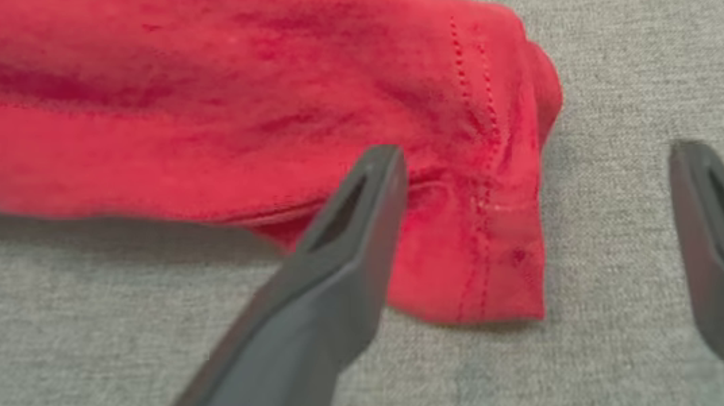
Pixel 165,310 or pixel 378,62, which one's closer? pixel 378,62
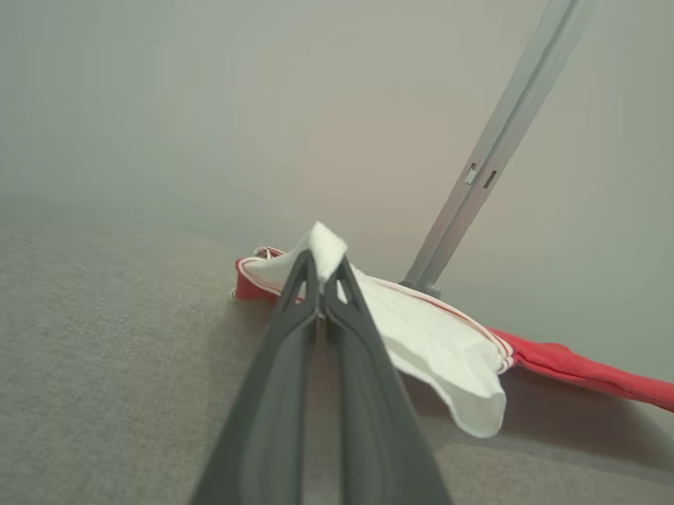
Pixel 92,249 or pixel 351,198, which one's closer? pixel 92,249
